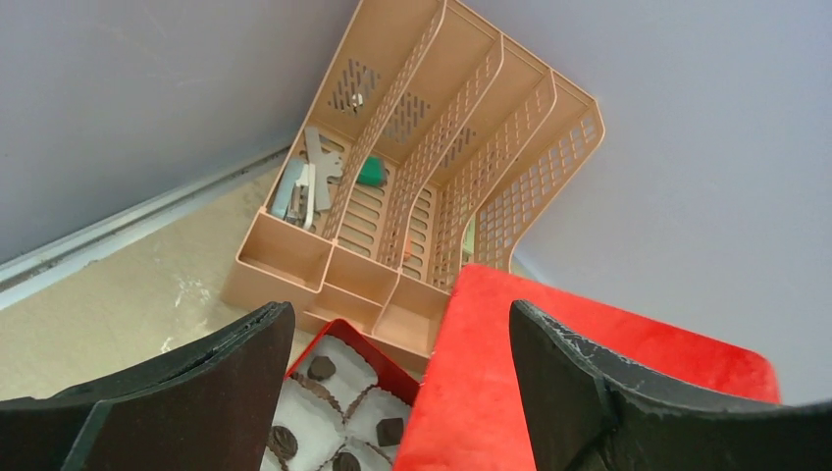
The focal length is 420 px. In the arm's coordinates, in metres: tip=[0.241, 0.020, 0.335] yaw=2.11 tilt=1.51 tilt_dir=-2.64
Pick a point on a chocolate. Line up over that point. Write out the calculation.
Chocolate: at (390, 426)
Where the gripper would land: (227, 462)
Offset right in the image ≈ 0.154 m
Offset up in the image ≈ 0.049 m
Image right, in the arm's axes = (cos(yaw), sin(yaw)) = (cos(2.11), sin(2.11)) = (-0.513, 0.858)
Image up, in the arm's axes = (-sin(yaw), cos(yaw)) = (-0.858, -0.513)
Move = offset right × image right + offset up × image up = 0.154 × (-0.513, 0.858) + 0.049 × (-0.858, -0.513) = (-0.121, 0.107) m
Target = tip + move = (0.241, 0.020) + (-0.121, 0.107) = (0.120, 0.127) m
Distance to move = √((-0.121)² + 0.107²) = 0.162 m
Lined up before moving (within 0.02 m)? 0.162 ≥ 0.02, so no
